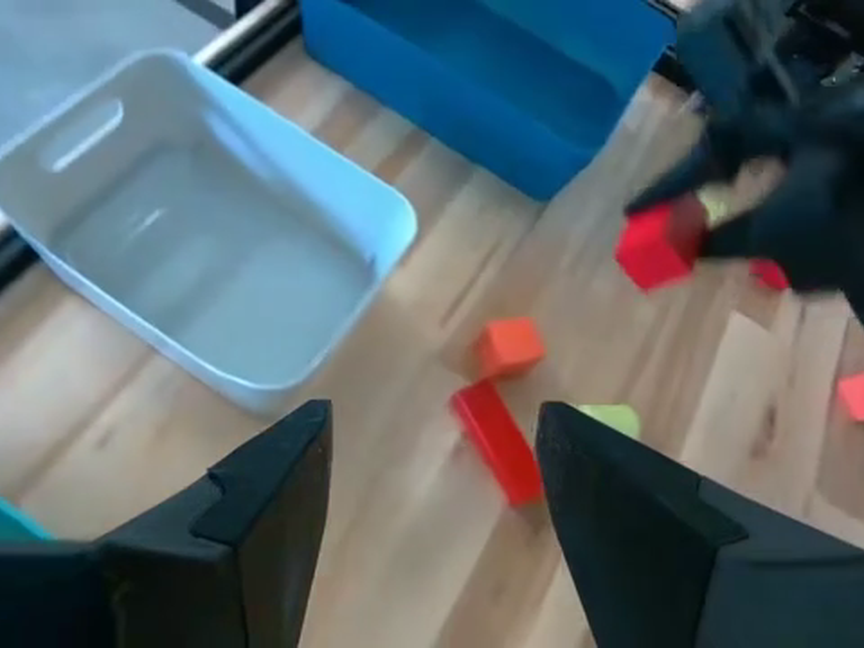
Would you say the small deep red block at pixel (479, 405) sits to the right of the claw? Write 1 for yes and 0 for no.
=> 1
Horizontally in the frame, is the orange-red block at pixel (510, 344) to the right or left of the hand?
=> Right.
